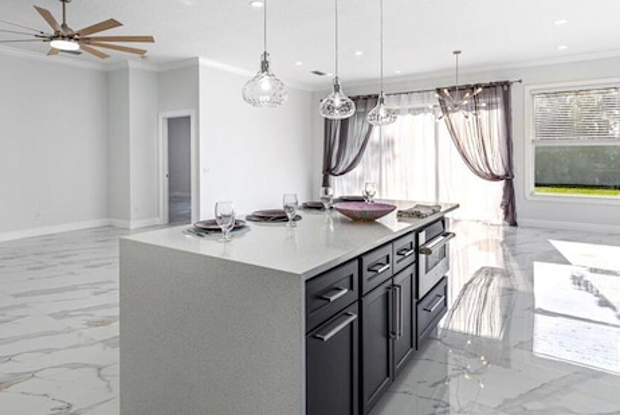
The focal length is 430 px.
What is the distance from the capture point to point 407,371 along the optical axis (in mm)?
2534

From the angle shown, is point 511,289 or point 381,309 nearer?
point 381,309

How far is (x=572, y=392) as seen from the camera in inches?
92.7

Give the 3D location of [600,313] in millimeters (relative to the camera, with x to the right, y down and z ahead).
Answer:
(2250, 815, 3519)

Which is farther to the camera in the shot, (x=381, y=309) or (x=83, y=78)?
(x=83, y=78)

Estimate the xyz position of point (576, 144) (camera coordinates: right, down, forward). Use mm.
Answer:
(4316, -1039, 7198)

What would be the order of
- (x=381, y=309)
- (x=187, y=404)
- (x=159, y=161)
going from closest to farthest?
(x=187, y=404), (x=381, y=309), (x=159, y=161)

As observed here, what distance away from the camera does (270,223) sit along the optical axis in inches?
96.5

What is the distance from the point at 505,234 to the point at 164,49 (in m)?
5.92

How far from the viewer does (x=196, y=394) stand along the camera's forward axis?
171 centimetres

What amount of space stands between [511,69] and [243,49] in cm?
465

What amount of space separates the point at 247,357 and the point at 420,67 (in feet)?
23.5

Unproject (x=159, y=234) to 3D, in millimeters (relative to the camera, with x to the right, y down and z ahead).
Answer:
(-722, 126, 2039)

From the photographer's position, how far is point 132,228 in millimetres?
7278

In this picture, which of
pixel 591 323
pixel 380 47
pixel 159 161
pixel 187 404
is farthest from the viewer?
pixel 159 161

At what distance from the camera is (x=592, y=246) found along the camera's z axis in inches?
236

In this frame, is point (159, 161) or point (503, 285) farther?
point (159, 161)

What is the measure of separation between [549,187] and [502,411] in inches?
248

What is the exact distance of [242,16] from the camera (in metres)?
4.85

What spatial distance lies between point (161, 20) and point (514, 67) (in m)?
5.85

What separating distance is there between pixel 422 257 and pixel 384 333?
640mm

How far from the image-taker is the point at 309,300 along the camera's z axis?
57.7 inches

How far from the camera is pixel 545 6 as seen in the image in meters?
4.65
